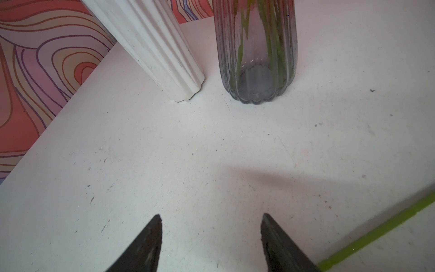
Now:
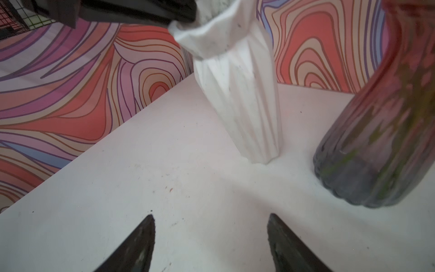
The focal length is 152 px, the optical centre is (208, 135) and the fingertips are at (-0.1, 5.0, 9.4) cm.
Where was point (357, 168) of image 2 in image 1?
[253, 70]
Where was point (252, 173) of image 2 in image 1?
[178, 114]
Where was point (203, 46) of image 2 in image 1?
out of view
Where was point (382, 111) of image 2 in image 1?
out of view
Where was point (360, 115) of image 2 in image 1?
[226, 14]
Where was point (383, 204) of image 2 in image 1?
[285, 86]
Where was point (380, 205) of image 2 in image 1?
[284, 89]
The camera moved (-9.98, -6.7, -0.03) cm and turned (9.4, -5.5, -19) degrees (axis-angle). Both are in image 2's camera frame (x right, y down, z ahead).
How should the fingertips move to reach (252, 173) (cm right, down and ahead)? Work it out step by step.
Match in image 1: (178, 114)
Lens distortion: small
Without the rotation = (178, 114) rotated by (-9.4, 5.5, 19) degrees = (197, 133)
Parallax in x = 197 − 252 = -55 px
Pixels from centre = 197 − 208 = -11 px
Depth = (focal length × move right − pixels from centre × move ahead) / parallax = (152 × (-9.98) − (-11) × (-0.03)) / (-55) = (-1516.96 − 0.33) / (-55) = -1517.29 / (-55) = 27.6 cm
Right of the camera ≈ 8.0 cm
Down from the camera ≈ 6.5 cm
From the fingertips = (right, down, depth) − fingertips = (8.0, 6.5, 27.6) − (-0.1, 5.0, 9.4) = (8.1, 1.5, 18.2) cm
Would the fingertips close on that exact spot? no
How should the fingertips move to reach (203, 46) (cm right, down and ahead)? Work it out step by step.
Match in image 1: out of view, so can't triangulate
Depth ≈ 10.9 cm
Right of the camera ≈ -0.4 cm
Down from the camera ≈ -6.0 cm
From the fingertips = (right, down, depth) − fingertips = (-0.4, -6.0, 10.9) − (-0.1, 5.0, 9.4) = (-0.3, -11.0, 1.5) cm
Would the fingertips close on that exact spot? no
